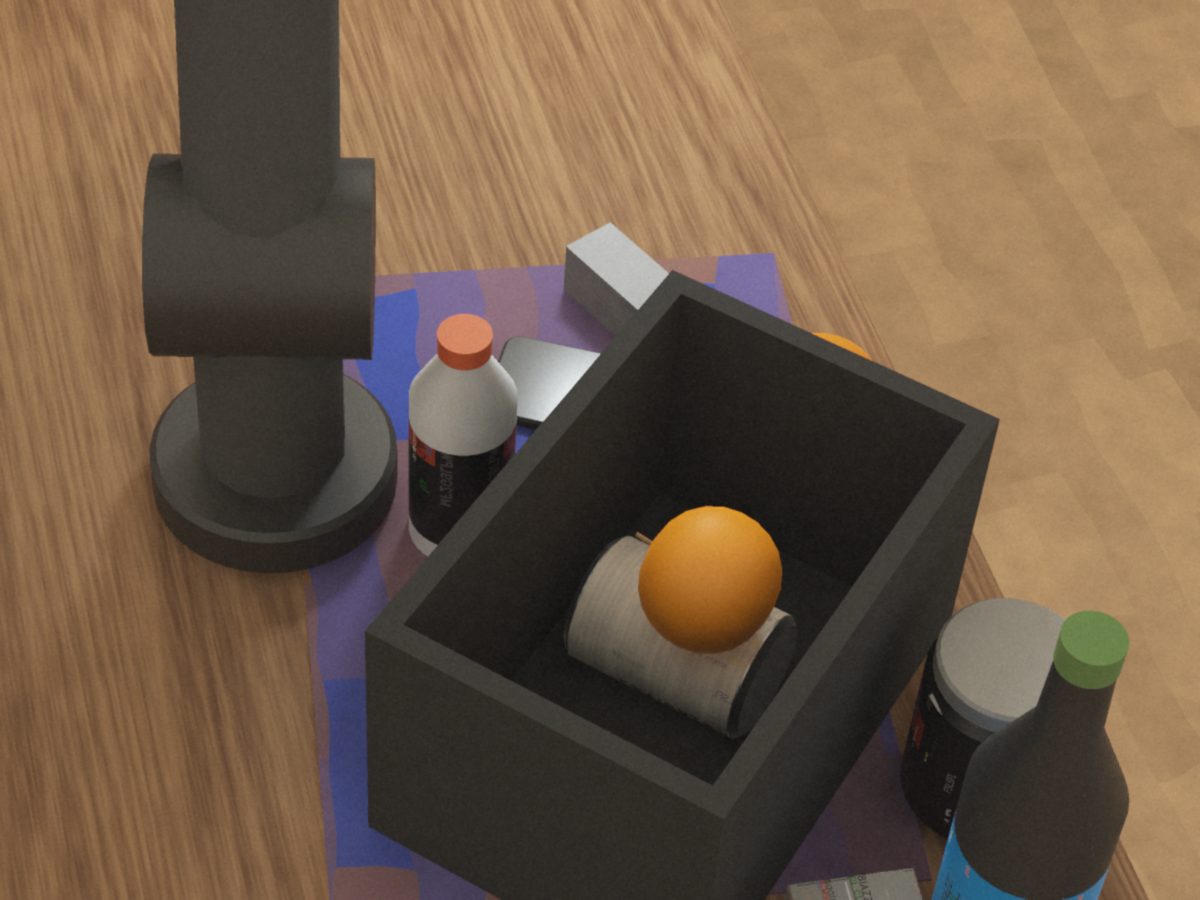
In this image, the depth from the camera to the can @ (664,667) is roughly five feet.
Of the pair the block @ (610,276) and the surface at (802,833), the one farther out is the block @ (610,276).
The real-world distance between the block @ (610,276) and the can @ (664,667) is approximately one foot.
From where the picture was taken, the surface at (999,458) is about nine feet away.
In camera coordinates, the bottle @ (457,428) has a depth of five feet.
